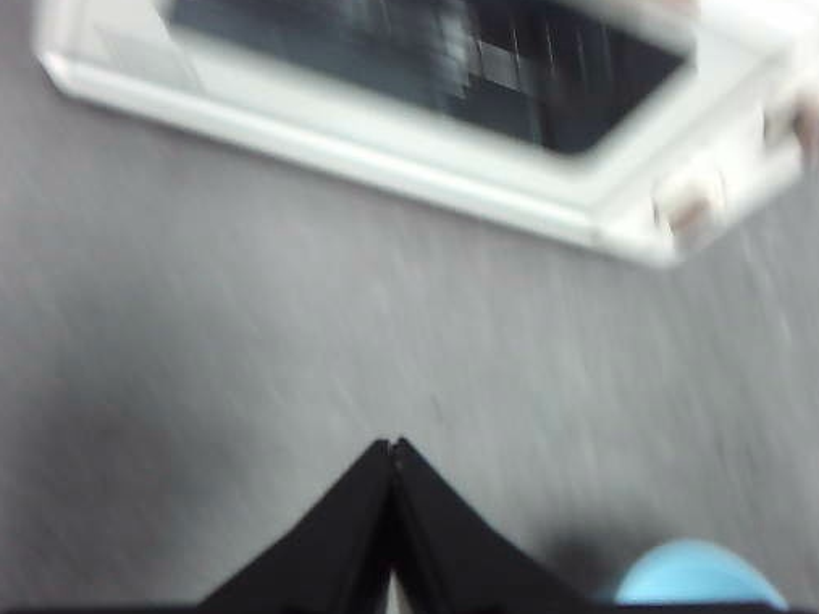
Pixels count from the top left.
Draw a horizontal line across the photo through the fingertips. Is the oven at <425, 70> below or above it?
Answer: above
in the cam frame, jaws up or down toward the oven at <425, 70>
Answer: up
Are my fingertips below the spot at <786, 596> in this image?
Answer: no
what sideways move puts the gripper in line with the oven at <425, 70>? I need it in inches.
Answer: right: 0.6 in
